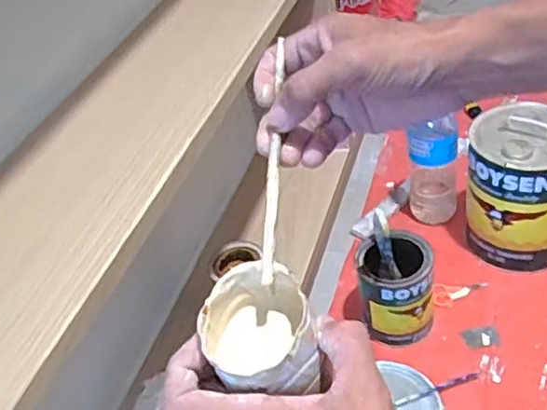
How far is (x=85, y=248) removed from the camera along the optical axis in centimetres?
45.1

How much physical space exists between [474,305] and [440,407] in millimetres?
178

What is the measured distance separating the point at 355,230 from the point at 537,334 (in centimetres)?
33.9

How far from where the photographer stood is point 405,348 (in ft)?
2.763

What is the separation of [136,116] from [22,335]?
256mm

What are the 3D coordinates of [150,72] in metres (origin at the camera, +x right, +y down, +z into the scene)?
(-0.124, -0.134, 0.624)

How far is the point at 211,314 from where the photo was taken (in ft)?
1.093

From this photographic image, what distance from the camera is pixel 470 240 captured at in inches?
38.13

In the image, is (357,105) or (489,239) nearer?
(357,105)

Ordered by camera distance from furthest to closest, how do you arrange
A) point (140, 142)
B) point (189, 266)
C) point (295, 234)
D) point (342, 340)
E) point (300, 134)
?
point (295, 234) > point (189, 266) > point (140, 142) > point (300, 134) > point (342, 340)

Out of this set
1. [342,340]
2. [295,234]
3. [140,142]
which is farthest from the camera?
[295,234]

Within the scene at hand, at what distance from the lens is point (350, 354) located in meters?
0.306

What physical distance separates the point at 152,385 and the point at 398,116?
1.568 ft

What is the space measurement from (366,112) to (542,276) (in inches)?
25.43

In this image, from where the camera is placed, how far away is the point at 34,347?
378mm

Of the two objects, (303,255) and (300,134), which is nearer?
(300,134)

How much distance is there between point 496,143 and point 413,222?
24.7cm

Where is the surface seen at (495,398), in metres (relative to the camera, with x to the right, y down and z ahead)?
(0.283, 0.247, 0.766)

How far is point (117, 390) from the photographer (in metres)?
0.713

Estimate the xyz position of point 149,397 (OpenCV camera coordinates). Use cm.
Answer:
(-14.2, 22.1, 71.0)

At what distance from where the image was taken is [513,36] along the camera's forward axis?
0.336 metres

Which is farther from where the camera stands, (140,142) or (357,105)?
(140,142)

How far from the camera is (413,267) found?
0.834m
